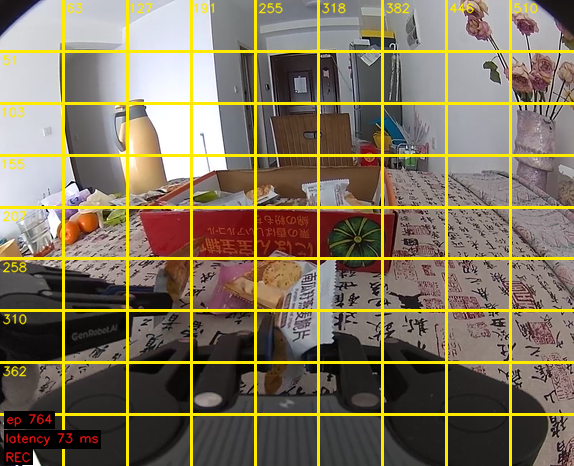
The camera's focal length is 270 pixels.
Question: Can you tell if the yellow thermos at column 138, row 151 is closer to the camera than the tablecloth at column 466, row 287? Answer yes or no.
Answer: No

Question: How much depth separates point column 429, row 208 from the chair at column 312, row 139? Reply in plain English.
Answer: Around 0.793 metres, I think.

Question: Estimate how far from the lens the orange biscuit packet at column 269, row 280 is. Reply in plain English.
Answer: 0.229 metres, roughly.

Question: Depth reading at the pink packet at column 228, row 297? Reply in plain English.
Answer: 0.240 metres from the camera.

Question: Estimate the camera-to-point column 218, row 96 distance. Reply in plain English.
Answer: That's 2.473 metres.

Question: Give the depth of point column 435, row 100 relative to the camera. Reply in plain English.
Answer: I'd estimate 1.442 metres.

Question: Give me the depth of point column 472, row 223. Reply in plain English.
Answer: Maybe 0.375 metres.

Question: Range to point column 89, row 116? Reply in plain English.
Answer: Roughly 2.687 metres from the viewpoint.

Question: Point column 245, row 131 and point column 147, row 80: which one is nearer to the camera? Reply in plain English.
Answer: Point column 147, row 80 is in front.

